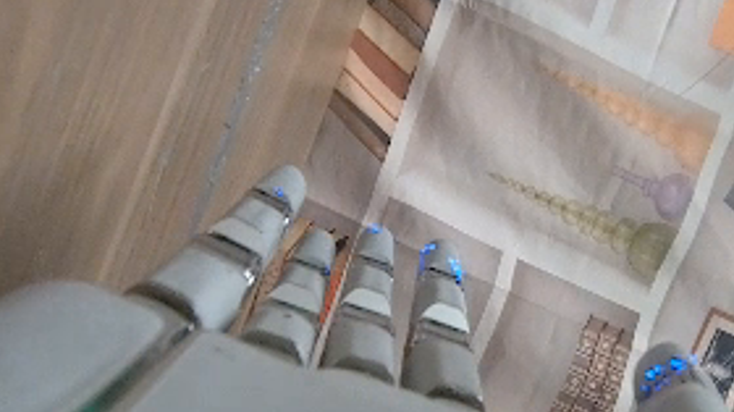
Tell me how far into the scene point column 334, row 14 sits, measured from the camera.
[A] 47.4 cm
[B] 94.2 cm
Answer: A
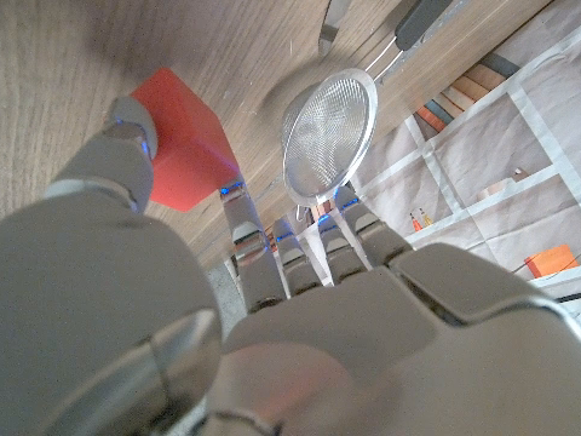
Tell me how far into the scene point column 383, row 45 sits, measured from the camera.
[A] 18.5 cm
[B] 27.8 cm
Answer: B
